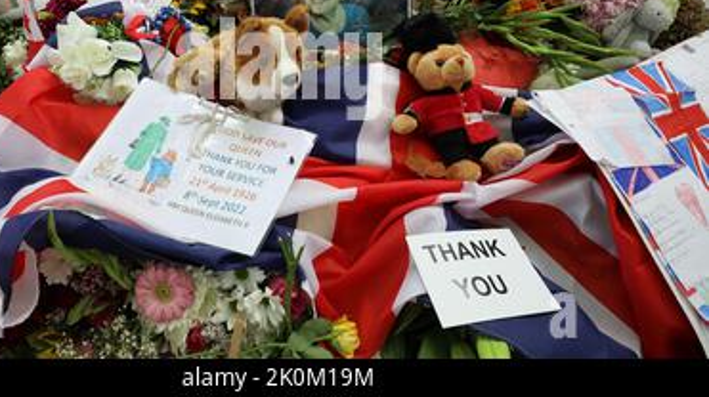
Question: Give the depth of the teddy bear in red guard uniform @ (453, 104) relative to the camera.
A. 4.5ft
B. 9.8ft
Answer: A.

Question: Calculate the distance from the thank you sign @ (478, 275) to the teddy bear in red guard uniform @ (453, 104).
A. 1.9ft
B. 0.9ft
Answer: B.

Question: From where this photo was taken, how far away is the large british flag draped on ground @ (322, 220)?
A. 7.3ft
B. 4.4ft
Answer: B.

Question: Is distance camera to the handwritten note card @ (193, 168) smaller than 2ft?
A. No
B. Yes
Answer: A.

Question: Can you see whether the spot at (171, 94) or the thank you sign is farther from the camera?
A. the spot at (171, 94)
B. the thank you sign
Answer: A.

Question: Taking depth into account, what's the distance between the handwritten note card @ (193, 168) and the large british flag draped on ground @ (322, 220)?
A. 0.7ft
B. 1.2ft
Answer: A.

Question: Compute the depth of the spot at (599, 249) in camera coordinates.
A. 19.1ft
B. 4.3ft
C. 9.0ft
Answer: B.

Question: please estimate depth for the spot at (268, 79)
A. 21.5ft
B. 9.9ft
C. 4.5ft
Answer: C.

